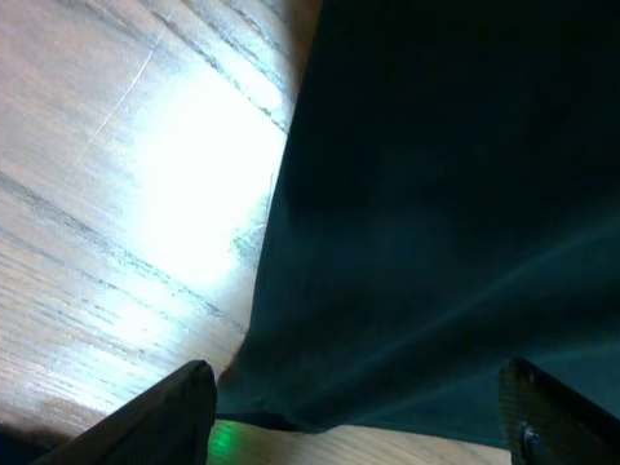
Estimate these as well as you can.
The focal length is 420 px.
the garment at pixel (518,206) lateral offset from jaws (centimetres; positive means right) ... 5.3
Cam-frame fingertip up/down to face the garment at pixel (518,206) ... up
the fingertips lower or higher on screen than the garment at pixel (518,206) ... lower
